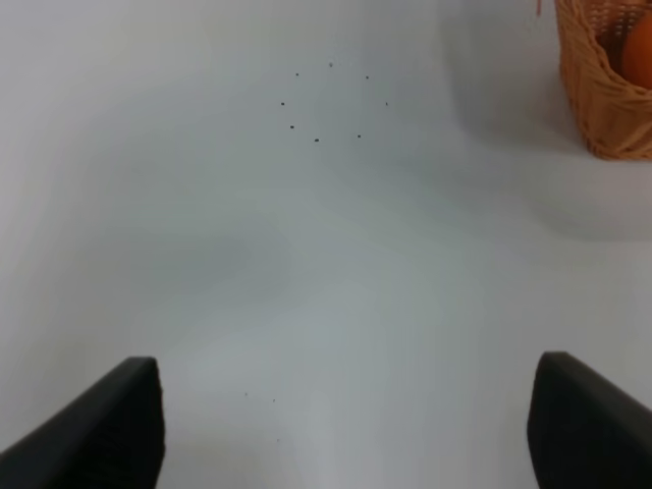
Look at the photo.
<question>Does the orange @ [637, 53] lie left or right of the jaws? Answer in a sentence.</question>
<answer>To line up with the orange @ [637, 53], the gripper must shift right.</answer>
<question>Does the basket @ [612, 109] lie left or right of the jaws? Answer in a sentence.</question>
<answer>To line up with the basket @ [612, 109], the gripper must shift right.</answer>
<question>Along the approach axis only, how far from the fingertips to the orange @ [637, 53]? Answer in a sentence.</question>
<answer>The forward distance from the fingertips along the gripper's pointing direction to the orange @ [637, 53] is 14.9 in.</answer>
